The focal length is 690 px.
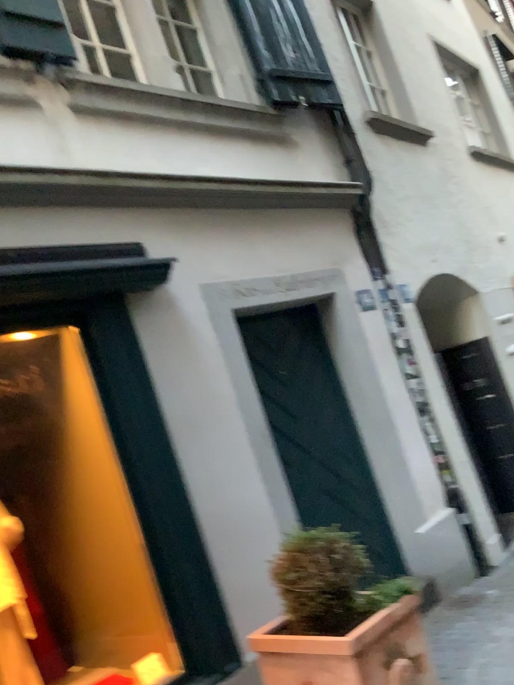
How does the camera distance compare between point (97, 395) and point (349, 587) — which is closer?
point (349, 587)

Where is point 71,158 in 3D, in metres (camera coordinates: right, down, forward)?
(-0.92, -0.92, 3.45)

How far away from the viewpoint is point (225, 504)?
355 cm

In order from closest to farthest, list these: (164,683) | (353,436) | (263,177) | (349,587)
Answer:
(349,587), (164,683), (263,177), (353,436)

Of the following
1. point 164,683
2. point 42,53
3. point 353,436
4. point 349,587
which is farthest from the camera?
point 353,436

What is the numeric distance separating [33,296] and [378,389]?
8.57 ft

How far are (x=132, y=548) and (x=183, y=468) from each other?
697 millimetres

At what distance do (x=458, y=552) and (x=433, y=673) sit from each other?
1497mm

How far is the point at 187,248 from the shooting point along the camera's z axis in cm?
385

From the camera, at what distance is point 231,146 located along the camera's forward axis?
442 cm

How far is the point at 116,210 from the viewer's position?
3.56 m

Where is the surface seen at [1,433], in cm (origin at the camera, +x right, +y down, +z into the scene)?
(-108, 39, 293)

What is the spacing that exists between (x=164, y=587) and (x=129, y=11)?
3.40 metres

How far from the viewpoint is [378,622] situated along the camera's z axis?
2.78 meters

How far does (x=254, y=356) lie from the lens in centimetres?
442

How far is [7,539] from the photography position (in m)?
3.37

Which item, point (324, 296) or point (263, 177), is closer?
point (263, 177)

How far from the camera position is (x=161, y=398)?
11.3 ft

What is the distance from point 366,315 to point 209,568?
231 centimetres

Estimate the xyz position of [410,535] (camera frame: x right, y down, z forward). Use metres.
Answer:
(1.05, 1.33, 4.66)

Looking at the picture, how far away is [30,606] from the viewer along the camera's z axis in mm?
3397

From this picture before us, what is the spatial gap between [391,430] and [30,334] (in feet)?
8.73

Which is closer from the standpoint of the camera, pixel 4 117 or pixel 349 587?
pixel 349 587
